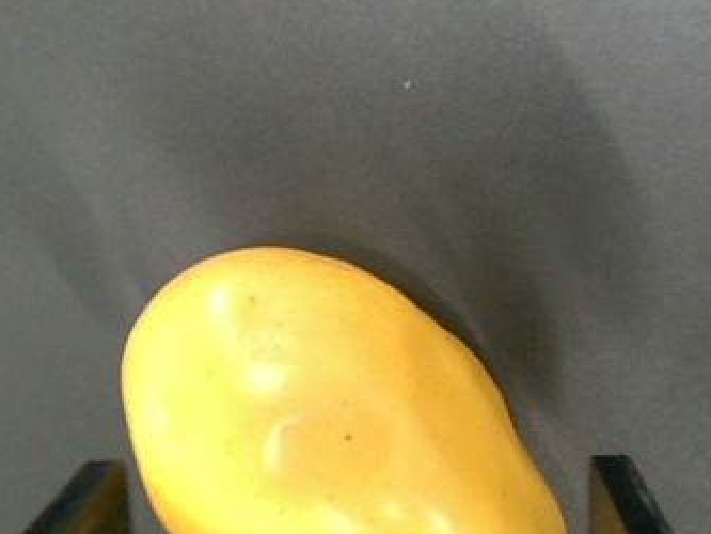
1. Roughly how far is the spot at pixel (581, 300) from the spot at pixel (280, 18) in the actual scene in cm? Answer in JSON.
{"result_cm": 7.8}
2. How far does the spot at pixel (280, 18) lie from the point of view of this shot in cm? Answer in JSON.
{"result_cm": 15.6}
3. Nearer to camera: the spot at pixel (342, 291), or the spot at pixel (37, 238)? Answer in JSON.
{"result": "spot at pixel (342, 291)"}
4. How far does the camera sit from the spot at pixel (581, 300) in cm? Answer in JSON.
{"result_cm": 15.5}
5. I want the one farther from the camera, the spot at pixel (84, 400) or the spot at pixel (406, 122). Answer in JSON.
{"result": "spot at pixel (84, 400)"}
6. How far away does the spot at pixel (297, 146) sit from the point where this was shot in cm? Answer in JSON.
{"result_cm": 16.3}
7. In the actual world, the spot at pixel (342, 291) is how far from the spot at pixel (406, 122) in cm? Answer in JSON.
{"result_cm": 3.7}
